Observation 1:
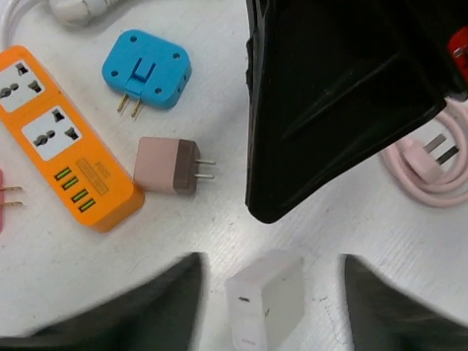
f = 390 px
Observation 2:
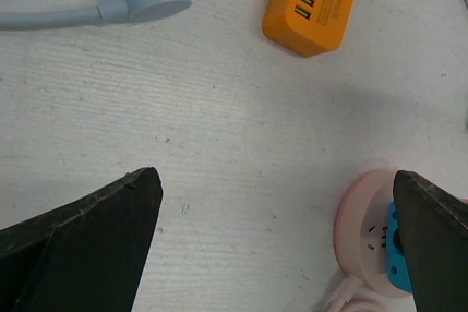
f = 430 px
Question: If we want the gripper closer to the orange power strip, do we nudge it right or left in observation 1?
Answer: left

